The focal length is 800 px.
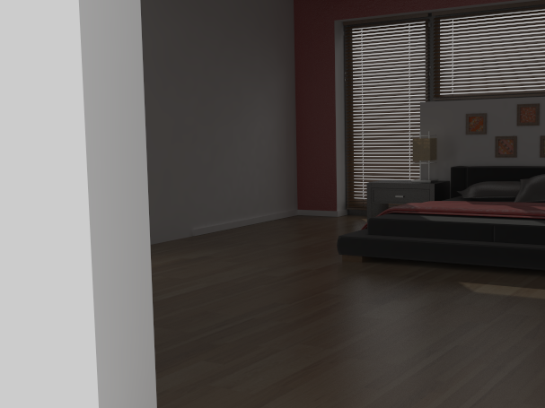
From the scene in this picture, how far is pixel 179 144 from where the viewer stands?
7185 millimetres

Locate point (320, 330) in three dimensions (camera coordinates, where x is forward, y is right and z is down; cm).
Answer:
(386, 23, 61)

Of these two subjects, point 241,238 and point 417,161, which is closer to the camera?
point 241,238

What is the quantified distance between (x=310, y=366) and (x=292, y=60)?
19.5 ft

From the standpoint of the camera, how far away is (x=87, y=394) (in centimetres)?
183

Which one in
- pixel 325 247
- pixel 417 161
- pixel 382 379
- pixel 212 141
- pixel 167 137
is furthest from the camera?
pixel 417 161

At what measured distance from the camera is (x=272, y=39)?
843 cm

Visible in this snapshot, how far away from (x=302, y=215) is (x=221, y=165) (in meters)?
1.52

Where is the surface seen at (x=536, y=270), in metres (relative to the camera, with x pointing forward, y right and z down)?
(5.32, 1.75, 0.44)

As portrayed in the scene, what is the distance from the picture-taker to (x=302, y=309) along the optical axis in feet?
14.1

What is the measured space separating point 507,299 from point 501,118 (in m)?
3.46

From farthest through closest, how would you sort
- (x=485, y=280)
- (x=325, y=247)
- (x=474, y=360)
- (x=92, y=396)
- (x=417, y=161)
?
(x=417, y=161)
(x=325, y=247)
(x=485, y=280)
(x=474, y=360)
(x=92, y=396)

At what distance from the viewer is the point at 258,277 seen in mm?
5270

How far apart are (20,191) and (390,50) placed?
6941 millimetres

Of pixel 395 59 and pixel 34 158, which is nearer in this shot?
pixel 34 158

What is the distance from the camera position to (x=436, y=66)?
8185mm

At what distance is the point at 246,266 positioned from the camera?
5690 mm

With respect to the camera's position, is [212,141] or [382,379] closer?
[382,379]

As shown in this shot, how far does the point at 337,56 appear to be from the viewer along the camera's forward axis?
8.60 meters

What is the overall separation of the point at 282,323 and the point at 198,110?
3772mm

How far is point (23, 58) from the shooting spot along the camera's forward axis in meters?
1.84

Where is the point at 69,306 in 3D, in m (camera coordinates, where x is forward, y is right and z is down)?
(1.84, -0.47, 0.24)

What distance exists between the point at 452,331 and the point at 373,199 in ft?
13.5
